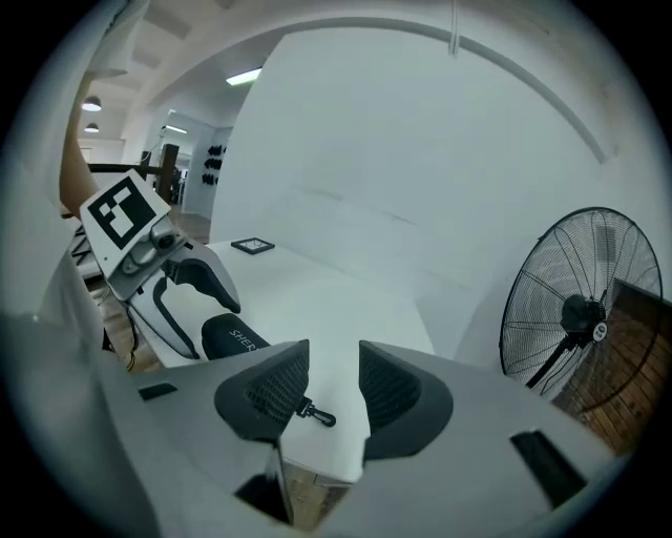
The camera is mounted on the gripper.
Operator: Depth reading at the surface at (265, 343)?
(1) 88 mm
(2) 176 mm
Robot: 2
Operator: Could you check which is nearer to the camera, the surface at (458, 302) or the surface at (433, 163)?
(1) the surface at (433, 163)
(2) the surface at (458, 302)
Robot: 1
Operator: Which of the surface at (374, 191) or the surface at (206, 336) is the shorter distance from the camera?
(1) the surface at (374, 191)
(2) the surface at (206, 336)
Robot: 2
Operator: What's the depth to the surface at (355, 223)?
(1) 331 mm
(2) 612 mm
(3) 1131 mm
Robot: 2
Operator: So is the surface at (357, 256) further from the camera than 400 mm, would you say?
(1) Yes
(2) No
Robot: 1
